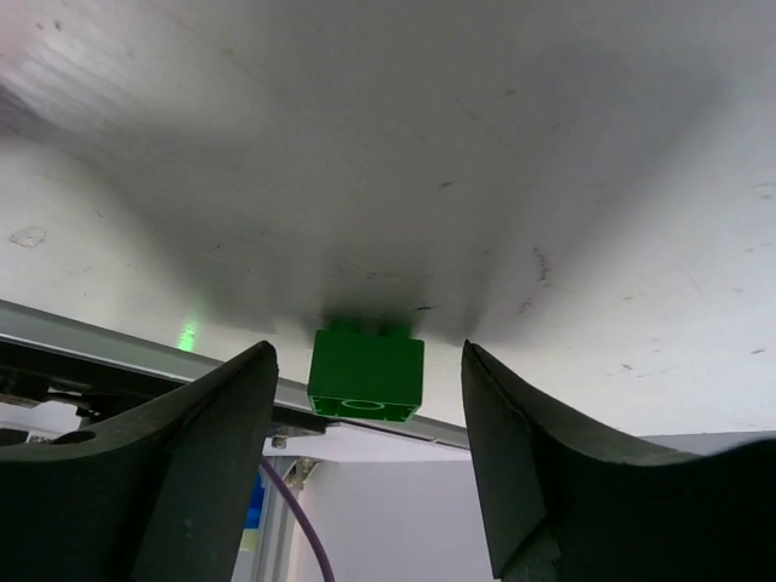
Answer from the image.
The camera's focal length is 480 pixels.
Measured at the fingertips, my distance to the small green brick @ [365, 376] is 1.6cm.
